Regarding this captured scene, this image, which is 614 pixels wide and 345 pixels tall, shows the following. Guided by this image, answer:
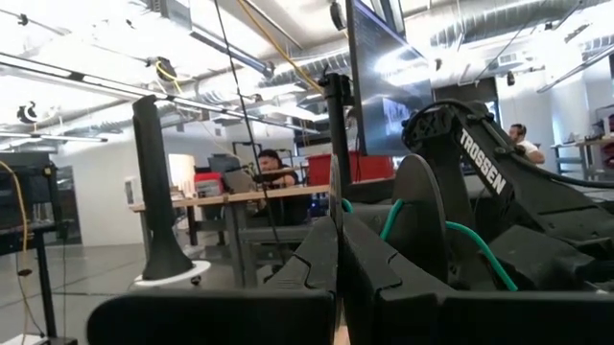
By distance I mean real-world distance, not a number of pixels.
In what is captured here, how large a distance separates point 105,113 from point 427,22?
15.981 feet

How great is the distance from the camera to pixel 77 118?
15.778ft

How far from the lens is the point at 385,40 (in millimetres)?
928

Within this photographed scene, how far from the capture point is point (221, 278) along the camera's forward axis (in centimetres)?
330.0

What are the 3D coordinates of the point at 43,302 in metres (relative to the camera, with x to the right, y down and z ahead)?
(-1.886, 0.901, 2.180)

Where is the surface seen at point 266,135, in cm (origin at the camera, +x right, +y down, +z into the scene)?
(-77.2, -71.3, 555.6)

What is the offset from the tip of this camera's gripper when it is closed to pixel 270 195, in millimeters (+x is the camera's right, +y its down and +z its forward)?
(-299, 124, 2173)

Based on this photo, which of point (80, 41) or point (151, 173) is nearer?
point (151, 173)

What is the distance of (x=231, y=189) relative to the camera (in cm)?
261.7

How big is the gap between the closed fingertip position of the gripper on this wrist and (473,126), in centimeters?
32.1

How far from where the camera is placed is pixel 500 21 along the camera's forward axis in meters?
3.600

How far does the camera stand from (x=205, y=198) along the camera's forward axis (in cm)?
251.7

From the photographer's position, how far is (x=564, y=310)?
3.4cm

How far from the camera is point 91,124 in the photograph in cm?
483.9

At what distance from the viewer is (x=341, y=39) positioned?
4.097 meters

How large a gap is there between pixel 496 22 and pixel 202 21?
3.385 metres

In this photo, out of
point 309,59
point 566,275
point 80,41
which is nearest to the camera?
point 566,275

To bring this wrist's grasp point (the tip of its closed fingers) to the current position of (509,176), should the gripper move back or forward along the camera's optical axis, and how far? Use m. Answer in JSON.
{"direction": "forward", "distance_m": 0.190}

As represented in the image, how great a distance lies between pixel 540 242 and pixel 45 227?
2.603 meters

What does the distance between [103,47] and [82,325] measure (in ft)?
9.462

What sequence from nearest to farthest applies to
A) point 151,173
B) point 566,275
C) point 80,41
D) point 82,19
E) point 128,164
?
1. point 566,275
2. point 151,173
3. point 82,19
4. point 80,41
5. point 128,164

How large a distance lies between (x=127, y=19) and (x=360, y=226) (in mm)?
3589

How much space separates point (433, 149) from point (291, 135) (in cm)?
525.2

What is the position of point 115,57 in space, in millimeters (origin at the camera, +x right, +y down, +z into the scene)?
(-2278, -1382, 3611)

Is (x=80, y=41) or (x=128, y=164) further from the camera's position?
(x=128, y=164)

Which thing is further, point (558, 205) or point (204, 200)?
point (204, 200)

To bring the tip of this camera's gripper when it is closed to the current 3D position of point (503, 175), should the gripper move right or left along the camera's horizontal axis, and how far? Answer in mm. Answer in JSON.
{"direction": "right", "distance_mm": 180}
